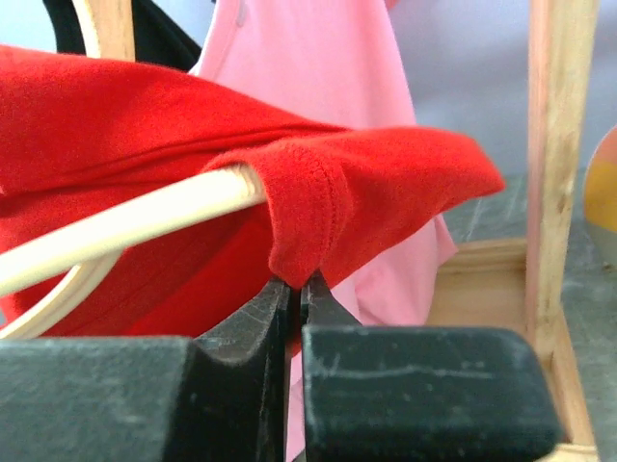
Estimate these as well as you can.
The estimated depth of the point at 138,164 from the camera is 150 mm.
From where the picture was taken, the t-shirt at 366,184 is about 132 mm away.
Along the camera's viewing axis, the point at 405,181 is 141 mm out.
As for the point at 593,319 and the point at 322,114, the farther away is the point at 593,319.
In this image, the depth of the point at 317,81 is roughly 292 mm.
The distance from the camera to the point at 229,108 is 158 mm.
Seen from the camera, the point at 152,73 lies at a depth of 153 mm.
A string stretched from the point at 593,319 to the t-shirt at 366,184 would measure 412 mm.
